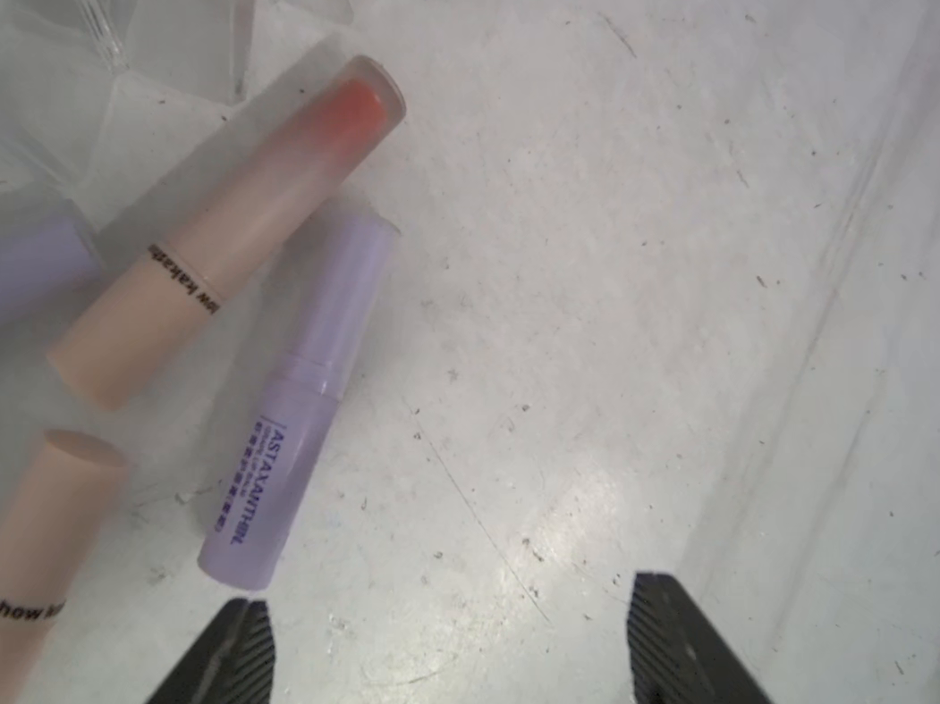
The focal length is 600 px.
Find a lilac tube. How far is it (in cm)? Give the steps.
Position in the image: (306, 388)
Opposite edges: (267, 386), (334, 412)
Span in the image = √((334 − 267)² + (412 − 386)²) = 72 px
Physical span ≈ 1.6 cm
Depth = focal length × physical span ÷ span in the image = 600 × 1.6 ÷ 72 = 13.3 cm
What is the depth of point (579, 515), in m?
0.167
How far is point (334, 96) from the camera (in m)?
0.137
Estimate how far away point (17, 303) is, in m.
0.118
